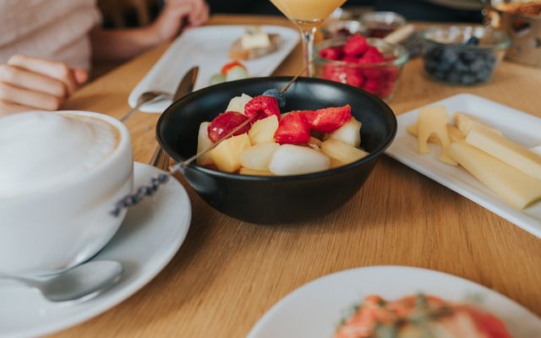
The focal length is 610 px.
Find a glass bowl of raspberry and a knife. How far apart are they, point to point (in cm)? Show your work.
Glass bowl of raspberry: at (362, 63), depth ≈ 53.0 cm
Knife: at (177, 96), depth ≈ 50.6 cm
Difference in the image plane ≈ 16.0 cm
Depth difference = 53.0 − 50.6 = 2.4 cm
Total distance = √(difference in the image plane² + depth difference²) = √(16.0² + 2.4²) = 16.2 cm
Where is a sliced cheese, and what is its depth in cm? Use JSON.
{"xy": [434, 127], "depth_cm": 44.0}
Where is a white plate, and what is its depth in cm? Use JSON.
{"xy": [207, 59], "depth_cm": 68.3}
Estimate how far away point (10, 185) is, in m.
0.308
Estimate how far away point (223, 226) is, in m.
0.388
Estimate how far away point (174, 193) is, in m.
0.377
